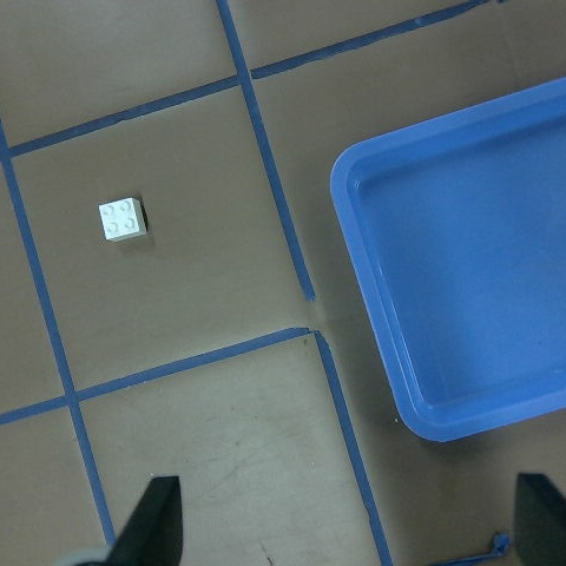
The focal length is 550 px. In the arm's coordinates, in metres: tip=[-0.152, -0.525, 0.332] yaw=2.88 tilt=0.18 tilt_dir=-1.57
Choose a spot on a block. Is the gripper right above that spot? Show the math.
Block: pixel (123, 221)
Going straight down, the gripper lands at: (343, 370)
Gap right in the picture ≈ -0.196 m
Gap up in the picture ≈ 0.140 m
Picture right, in the arm's axes = (cos(yaw), sin(yaw)) = (cos(2.88), sin(2.88)) = (-0.966, 0.259)
Picture up, in the arm's axes = (-sin(yaw), cos(yaw)) = (-0.259, -0.966)
Move = gap right × picture right + gap up × picture up = -0.196 × (-0.966, 0.259) + 0.140 × (-0.259, -0.966) = (0.153, -0.186) m
New position = tip + move = (-0.152, -0.525) + (0.153, -0.186) = (0.001, -0.711) m
Distance to move = √(0.153² + (-0.186)²) = 0.241 m
Lined up (within 0.02 m)? 0.241 ≥ 0.02, so no
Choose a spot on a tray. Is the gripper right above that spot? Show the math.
Tray: pixel (511, 223)
Going straight down, the gripper lands at: (343, 370)
Gap right in the picture ≈ 0.153 m
Gap up in the picture ≈ 0.130 m
Picture right, in the arm's axes = (cos(yaw), sin(yaw)) = (cos(2.88), sin(2.88)) = (-0.966, 0.259)
Picture up, in the arm's axes = (-sin(yaw), cos(yaw)) = (-0.259, -0.966)
Move = gap right × picture right + gap up × picture up = 0.153 × (-0.966, 0.259) + 0.130 × (-0.259, -0.966) = (-0.181, -0.086) m
New position = tip + move = (-0.152, -0.525) + (-0.181, -0.086) = (-0.333, -0.611) m
Distance to move = √((-0.181)² + (-0.086)²) = 0.200 m
Lined up (within 0.02 m)? 0.200 ≥ 0.02, so no
